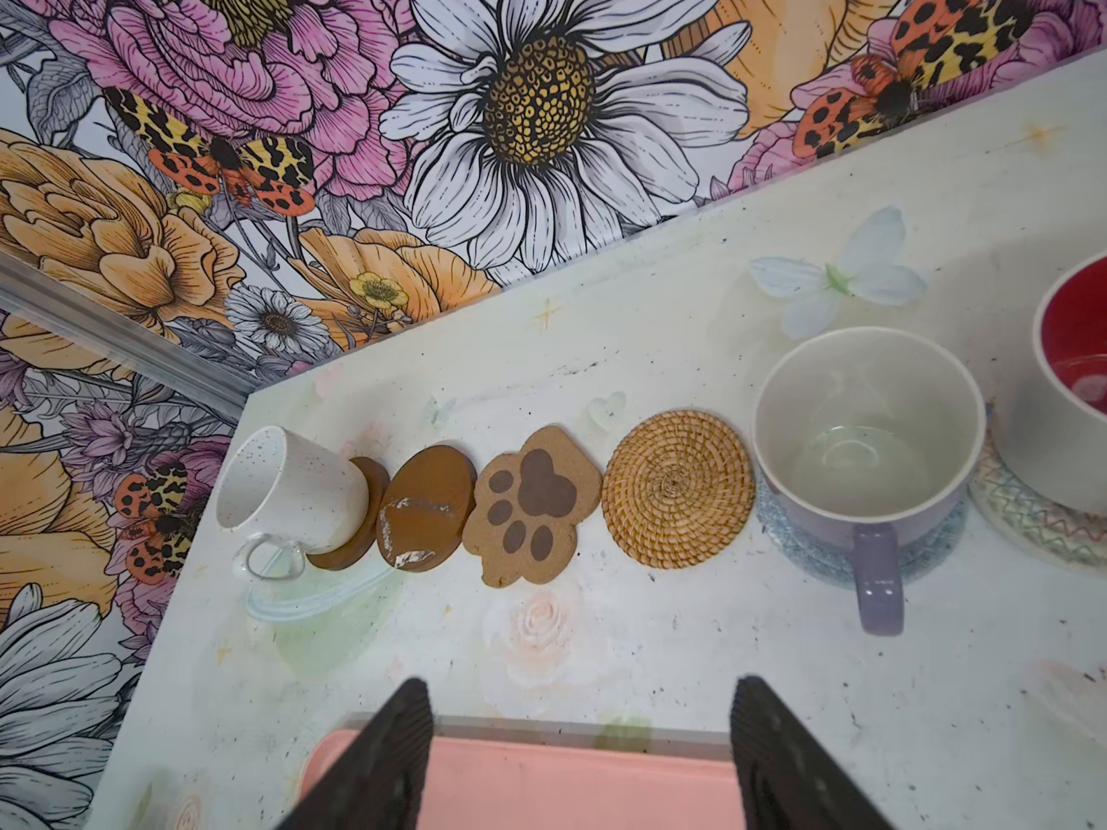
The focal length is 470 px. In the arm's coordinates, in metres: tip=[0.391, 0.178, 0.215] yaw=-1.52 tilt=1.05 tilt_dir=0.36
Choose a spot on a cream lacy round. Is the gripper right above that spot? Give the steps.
Cream lacy round: pixel (1035, 514)
Spot straight below the gripper: (755, 708)
Offset right in the image ≈ 0.146 m
Offset up in the image ≈ 0.077 m
Image right, in the arm's axes = (cos(yaw), sin(yaw)) = (cos(-1.52), sin(-1.52)) = (0.051, -0.999)
Image up, in the arm's axes = (-sin(yaw), cos(yaw)) = (0.999, 0.051)
Move = offset right × image right + offset up × image up = 0.146 × (0.051, -0.999) + 0.077 × (0.999, 0.051) = (0.084, -0.142) m
Target = tip + move = (0.391, 0.178) + (0.084, -0.142) = (0.475, 0.036) m
Length of the move = √(0.084² + (-0.142)²) = 0.165 m
Lined up (within 0.02 m)? 0.165 ≥ 0.02, so no
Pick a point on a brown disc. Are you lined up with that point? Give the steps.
Brown disc: pixel (358, 544)
Spot straight below the gripper: (755, 708)
Offset right in the image ≈ -0.335 m
Offset up in the image ≈ 0.129 m
Image right, in the arm's axes = (cos(yaw), sin(yaw)) = (cos(-1.52), sin(-1.52)) = (0.051, -0.999)
Image up, in the arm's axes = (-sin(yaw), cos(yaw)) = (0.999, 0.051)
Move = offset right × image right + offset up × image up = -0.335 × (0.051, -0.999) + 0.129 × (0.999, 0.051) = (0.112, 0.341) m
Target = tip + move = (0.391, 0.178) + (0.112, 0.341) = (0.503, 0.519) m
Length of the move = √(0.112² + 0.341²) = 0.359 m
Lined up (within 0.02 m)? 0.359 ≥ 0.02, so no
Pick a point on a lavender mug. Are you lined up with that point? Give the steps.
Lavender mug: pixel (867, 440)
Spot straight below the gripper: (755, 708)
Offset right in the image ≈ 0.087 m
Offset up in the image ≈ 0.127 m
Image right, in the arm's axes = (cos(yaw), sin(yaw)) = (cos(-1.52), sin(-1.52)) = (0.051, -0.999)
Image up, in the arm's axes = (-sin(yaw), cos(yaw)) = (0.999, 0.051)
Move = offset right × image right + offset up × image up = 0.087 × (0.051, -0.999) + 0.127 × (0.999, 0.051) = (0.131, -0.080) m
Target = tip + move = (0.391, 0.178) + (0.131, -0.080) = (0.522, 0.098) m
Length of the move = √(0.131² + (-0.080)²) = 0.153 m
Lined up (within 0.02 m)? 0.153 ≥ 0.02, so no
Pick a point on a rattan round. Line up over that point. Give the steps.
Rattan round: pixel (678, 488)
Spot straight below the gripper: (755, 708)
Offset right in the image ≈ -0.028 m
Offset up in the image ≈ 0.124 m
Image right, in the arm's axes = (cos(yaw), sin(yaw)) = (cos(-1.52), sin(-1.52)) = (0.051, -0.999)
Image up, in the arm's axes = (-sin(yaw), cos(yaw)) = (0.999, 0.051)
Move = offset right × image right + offset up × image up = -0.028 × (0.051, -0.999) + 0.124 × (0.999, 0.051) = (0.122, 0.034) m
Target = tip + move = (0.391, 0.178) + (0.122, 0.034) = (0.513, 0.212) m
Length of the move = √(0.122² + 0.034²) = 0.127 m
Lined up already (within 0.02 m)? 0.127 ≥ 0.02, so no
